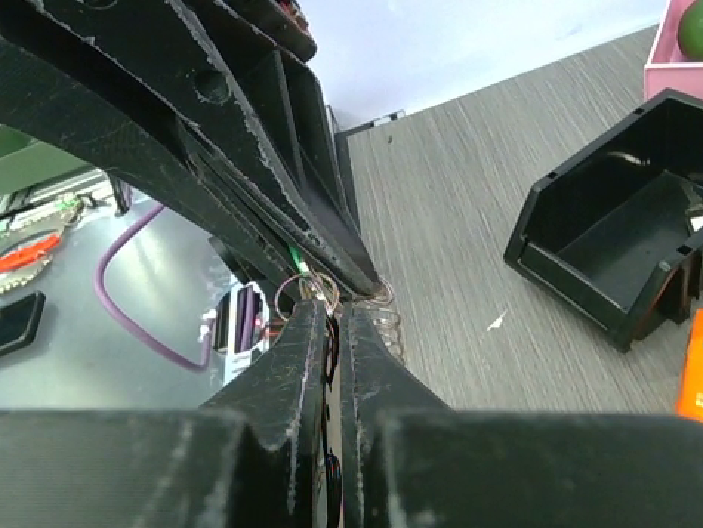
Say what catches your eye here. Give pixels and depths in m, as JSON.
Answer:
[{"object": "black bin", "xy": [651, 241], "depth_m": 0.455}]

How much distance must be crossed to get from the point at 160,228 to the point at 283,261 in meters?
0.583

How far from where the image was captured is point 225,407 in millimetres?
81

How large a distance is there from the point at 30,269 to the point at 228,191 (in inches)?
27.81

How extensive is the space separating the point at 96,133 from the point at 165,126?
1.7 cm

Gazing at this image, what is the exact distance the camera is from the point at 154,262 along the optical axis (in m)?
0.665

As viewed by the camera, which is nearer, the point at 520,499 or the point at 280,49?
the point at 520,499

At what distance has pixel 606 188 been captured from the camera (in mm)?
466

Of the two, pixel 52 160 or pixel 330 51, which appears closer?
pixel 330 51

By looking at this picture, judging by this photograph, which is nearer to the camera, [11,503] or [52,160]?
[11,503]

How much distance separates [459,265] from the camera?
509 millimetres

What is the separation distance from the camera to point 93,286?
0.676 meters

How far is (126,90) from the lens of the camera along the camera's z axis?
0.457 ft

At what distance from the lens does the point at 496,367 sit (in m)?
0.436

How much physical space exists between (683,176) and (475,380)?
0.813 ft

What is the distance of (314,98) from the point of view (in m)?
0.191

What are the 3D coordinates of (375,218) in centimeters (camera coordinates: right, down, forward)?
(2.4, -4.7, 58.8)

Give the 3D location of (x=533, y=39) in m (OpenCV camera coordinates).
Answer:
(0.223, -0.276, 0.702)
